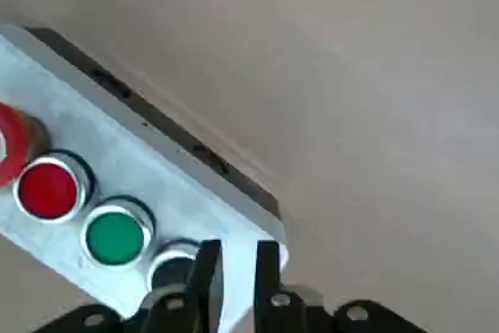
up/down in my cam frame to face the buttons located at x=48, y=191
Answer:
Up
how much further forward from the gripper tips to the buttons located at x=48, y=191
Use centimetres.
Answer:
3.0 cm
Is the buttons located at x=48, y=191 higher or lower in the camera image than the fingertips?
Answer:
Higher
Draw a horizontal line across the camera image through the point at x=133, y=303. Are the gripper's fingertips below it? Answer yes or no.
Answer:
No
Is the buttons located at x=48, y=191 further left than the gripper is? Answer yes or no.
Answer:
Yes
